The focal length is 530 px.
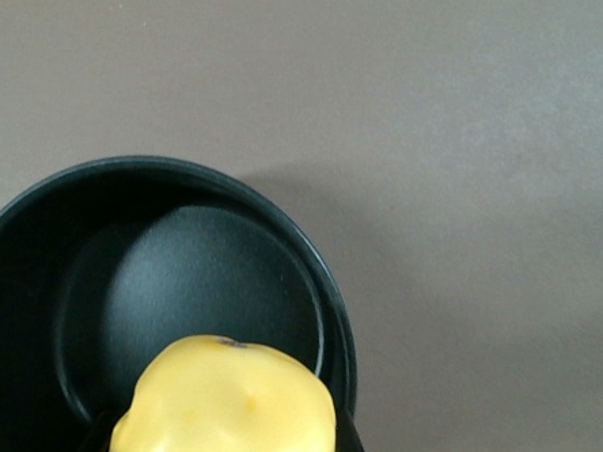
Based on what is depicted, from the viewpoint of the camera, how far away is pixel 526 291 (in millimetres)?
278

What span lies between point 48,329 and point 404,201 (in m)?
0.20

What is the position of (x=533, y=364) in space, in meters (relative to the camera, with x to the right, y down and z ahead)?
(0.118, 0.071, 0.276)

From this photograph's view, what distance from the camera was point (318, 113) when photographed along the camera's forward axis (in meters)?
0.28

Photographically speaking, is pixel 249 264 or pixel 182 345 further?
pixel 249 264

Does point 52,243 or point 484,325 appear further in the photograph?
point 484,325

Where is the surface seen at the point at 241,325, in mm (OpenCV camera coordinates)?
(-33, 54, 282)

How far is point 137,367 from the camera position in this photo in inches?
11.20

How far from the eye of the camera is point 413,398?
277 mm

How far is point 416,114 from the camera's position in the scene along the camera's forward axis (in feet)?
0.93

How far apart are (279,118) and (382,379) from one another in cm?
14.9

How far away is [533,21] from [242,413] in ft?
0.85

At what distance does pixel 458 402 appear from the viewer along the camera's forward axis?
277 millimetres

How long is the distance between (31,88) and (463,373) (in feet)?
0.94

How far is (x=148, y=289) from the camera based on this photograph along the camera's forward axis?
28.5 centimetres

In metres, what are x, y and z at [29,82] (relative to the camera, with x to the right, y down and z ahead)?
(-0.157, -0.083, 0.293)

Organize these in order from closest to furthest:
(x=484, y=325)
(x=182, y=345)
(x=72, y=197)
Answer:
(x=182, y=345)
(x=72, y=197)
(x=484, y=325)

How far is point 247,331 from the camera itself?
0.28 meters

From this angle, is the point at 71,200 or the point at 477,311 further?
the point at 477,311

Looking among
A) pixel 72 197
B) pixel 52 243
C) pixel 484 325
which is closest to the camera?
pixel 72 197

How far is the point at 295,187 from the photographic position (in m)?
0.28

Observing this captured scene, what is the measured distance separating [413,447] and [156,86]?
0.784 feet

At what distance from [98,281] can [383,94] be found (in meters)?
0.19
